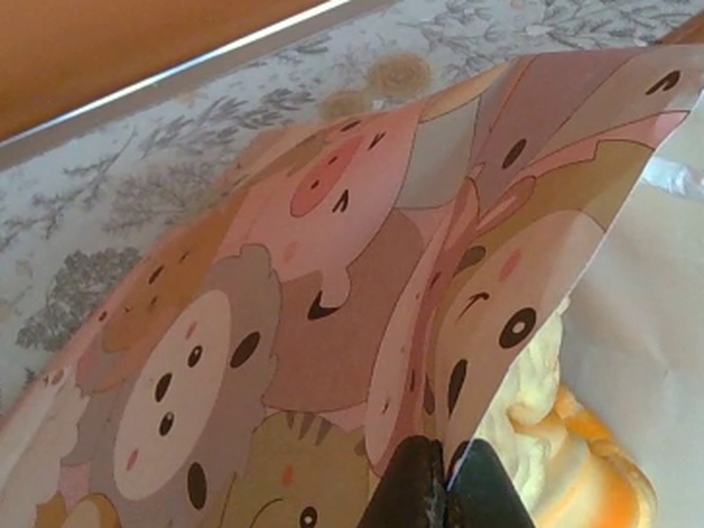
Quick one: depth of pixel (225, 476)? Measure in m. 0.174 m.
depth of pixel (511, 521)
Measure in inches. 2.8 in.
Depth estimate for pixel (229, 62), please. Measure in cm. 49.9 cm.
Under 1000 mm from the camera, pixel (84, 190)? Yes.
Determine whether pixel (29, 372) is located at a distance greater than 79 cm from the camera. No.
